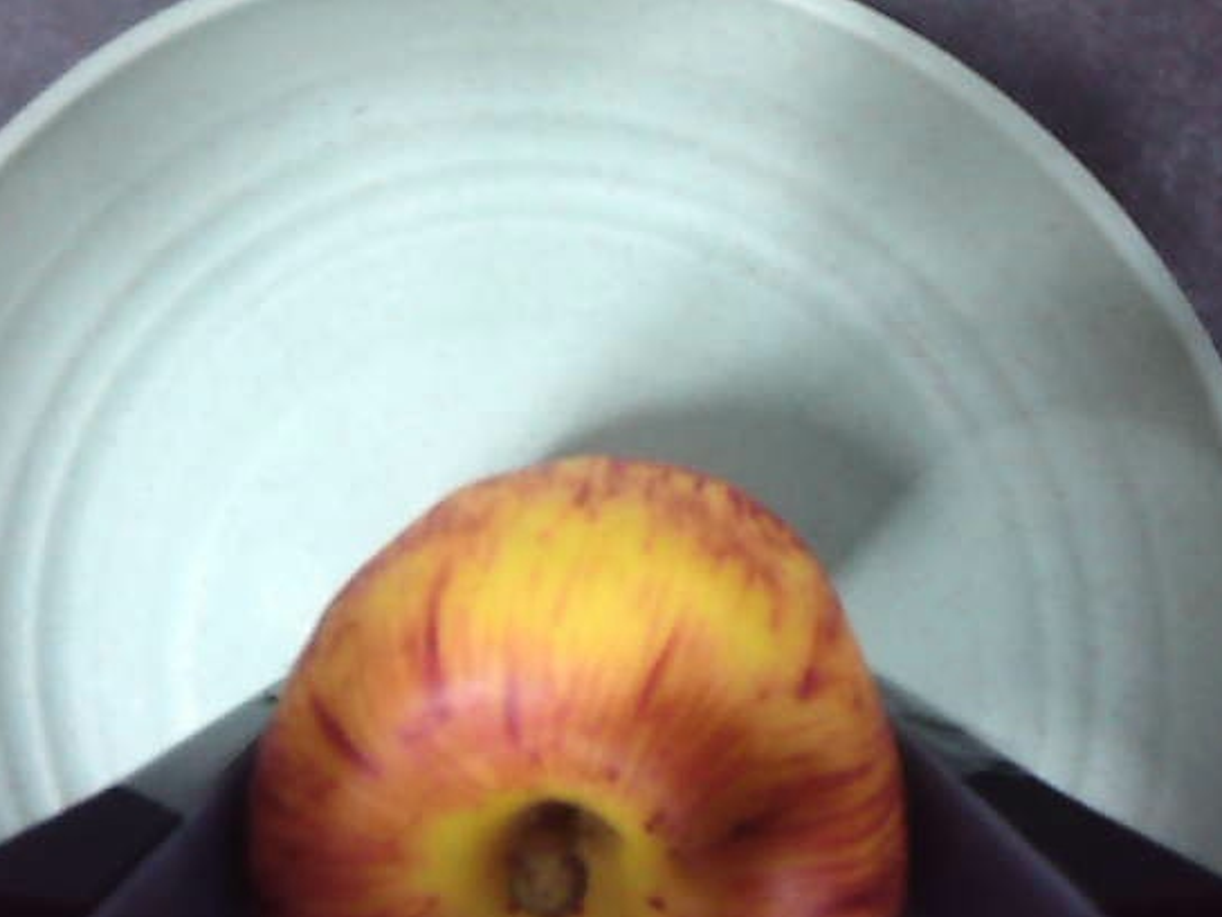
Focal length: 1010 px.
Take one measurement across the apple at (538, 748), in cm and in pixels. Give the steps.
True size ≈ 5.6 cm
Endpoints: (261, 748), (895, 748)
Size in pixels = 895 − 261 = 634 px
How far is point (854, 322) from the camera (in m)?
0.137
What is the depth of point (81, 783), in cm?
16.0
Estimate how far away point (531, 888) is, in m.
0.085
